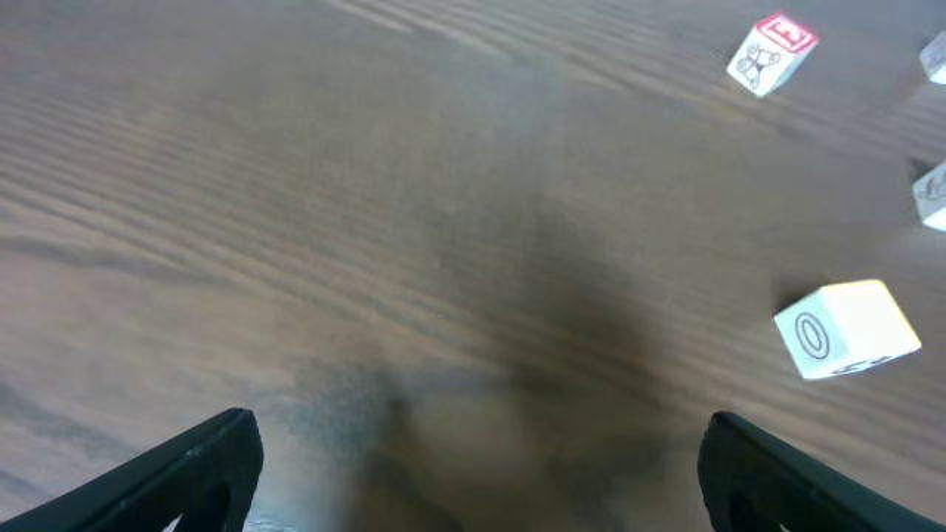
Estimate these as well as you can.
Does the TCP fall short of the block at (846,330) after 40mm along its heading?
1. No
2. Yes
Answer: 2
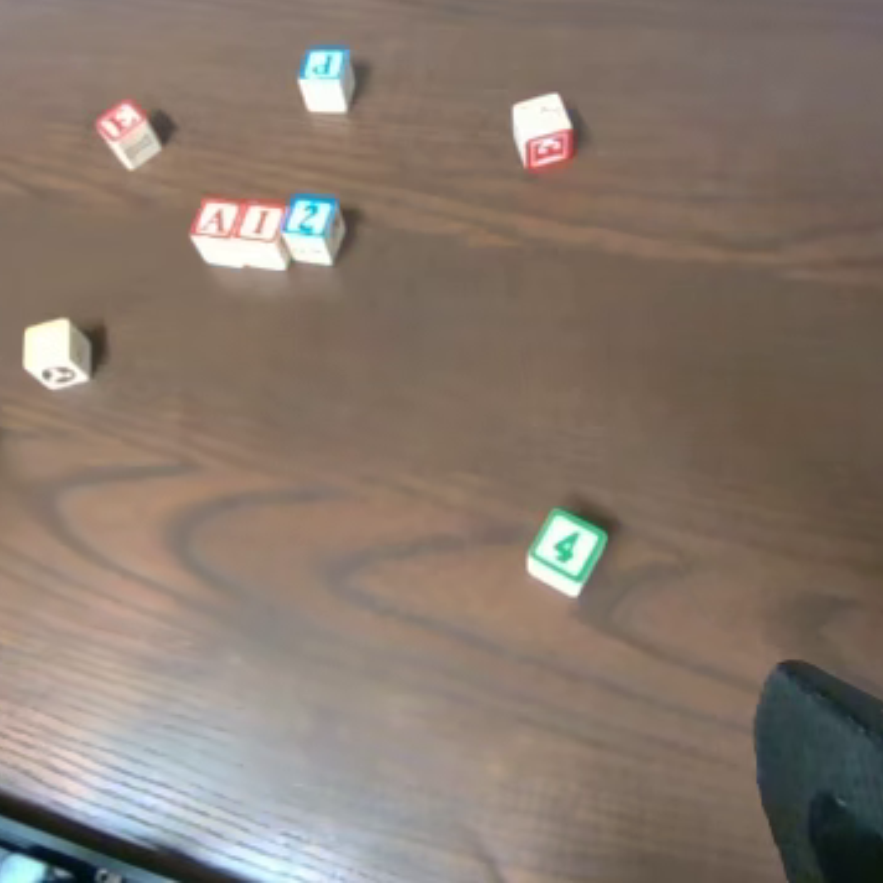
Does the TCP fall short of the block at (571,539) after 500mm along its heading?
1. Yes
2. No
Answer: 2
